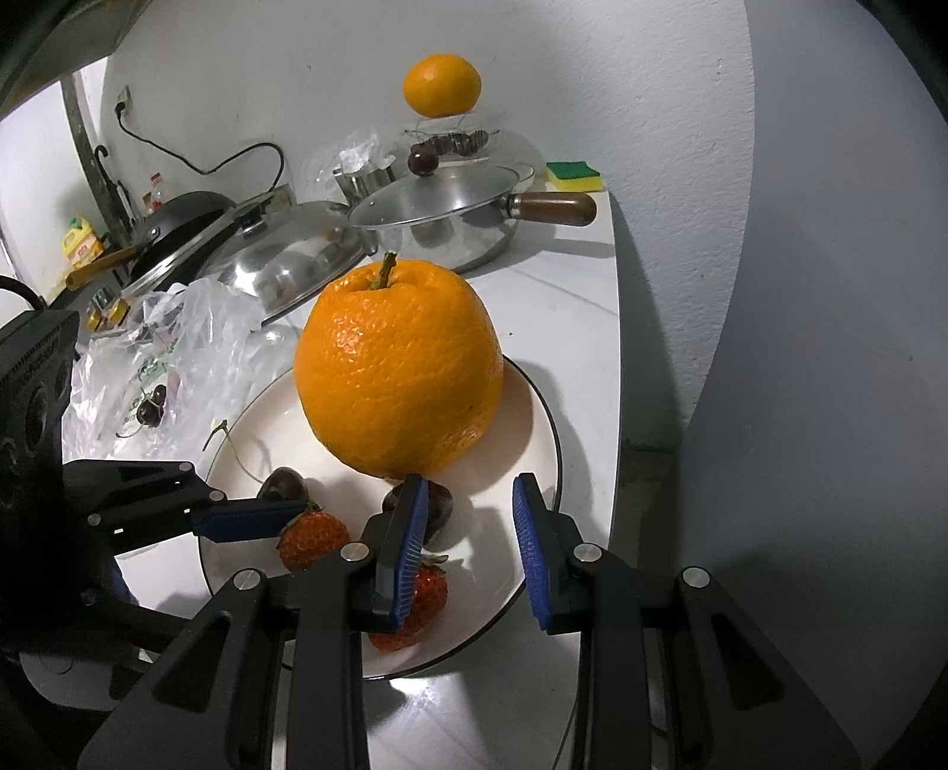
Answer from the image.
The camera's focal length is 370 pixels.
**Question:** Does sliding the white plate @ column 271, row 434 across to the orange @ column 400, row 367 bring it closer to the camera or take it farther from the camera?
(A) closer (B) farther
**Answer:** A

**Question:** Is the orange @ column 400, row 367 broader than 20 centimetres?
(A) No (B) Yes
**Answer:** A

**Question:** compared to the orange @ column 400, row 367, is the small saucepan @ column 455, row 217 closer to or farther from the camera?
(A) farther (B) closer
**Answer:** A

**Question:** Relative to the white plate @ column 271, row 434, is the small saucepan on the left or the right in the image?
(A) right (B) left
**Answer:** A

